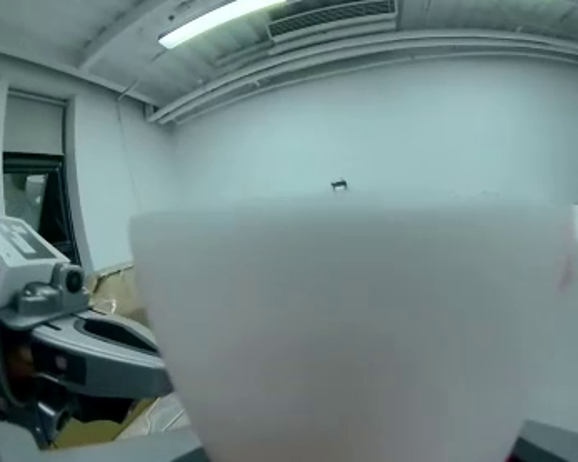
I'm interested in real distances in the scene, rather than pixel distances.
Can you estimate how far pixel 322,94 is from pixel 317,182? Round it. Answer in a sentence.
The actual distance between pixel 317,182 and pixel 322,94 is close to 111 centimeters.
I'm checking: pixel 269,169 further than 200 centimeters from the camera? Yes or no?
yes
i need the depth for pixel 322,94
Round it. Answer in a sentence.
Measured from the camera, pixel 322,94 is 306 centimeters away.
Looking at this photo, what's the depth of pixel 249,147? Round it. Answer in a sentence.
Pixel 249,147 is at a depth of 340 centimeters.
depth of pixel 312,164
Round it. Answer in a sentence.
In camera coordinates, pixel 312,164 has a depth of 313 centimeters.
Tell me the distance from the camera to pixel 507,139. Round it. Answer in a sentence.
As far as I can tell, pixel 507,139 is 231 centimeters from the camera.
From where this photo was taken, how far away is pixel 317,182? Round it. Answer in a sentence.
Pixel 317,182 sits 312 centimeters from the camera.
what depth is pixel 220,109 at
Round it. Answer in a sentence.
In camera coordinates, pixel 220,109 has a depth of 353 centimeters.
